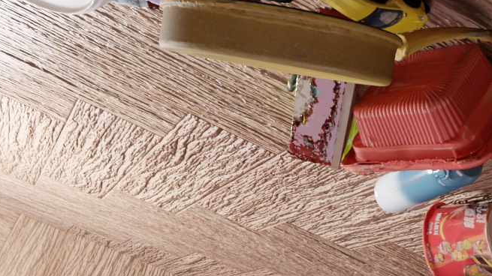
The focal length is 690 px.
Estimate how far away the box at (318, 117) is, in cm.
76.5
